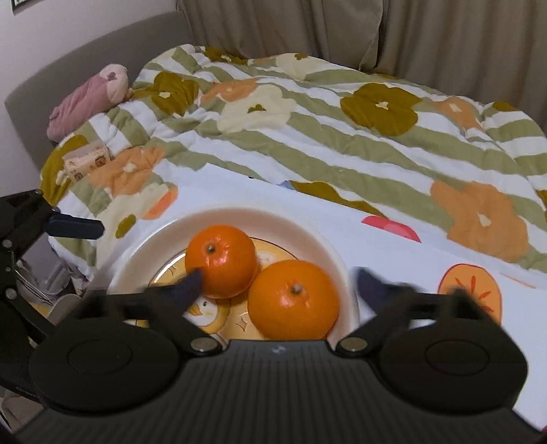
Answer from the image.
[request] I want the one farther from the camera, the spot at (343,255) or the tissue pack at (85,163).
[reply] The tissue pack at (85,163)
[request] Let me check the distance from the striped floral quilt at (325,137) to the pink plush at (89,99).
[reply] Approx. 861 mm
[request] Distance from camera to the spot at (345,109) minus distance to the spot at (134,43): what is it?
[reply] Approx. -162 mm
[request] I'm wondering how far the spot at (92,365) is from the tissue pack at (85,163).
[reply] Approx. 801 mm
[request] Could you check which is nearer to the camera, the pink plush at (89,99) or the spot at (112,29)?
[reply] The pink plush at (89,99)
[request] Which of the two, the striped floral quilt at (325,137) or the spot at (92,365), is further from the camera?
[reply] The striped floral quilt at (325,137)
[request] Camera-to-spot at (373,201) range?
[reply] Approx. 512 mm
